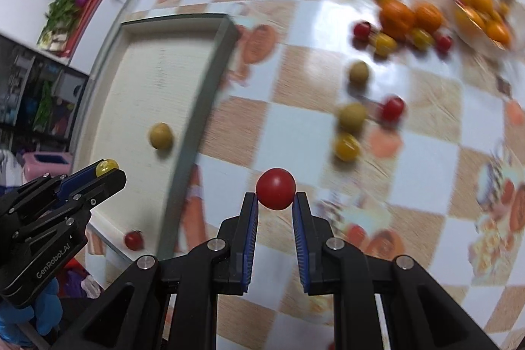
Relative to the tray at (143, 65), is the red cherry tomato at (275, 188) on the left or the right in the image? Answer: right
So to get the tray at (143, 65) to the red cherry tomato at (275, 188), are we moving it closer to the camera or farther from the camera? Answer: closer
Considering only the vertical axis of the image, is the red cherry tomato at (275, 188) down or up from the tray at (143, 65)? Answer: down
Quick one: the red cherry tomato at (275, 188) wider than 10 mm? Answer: yes
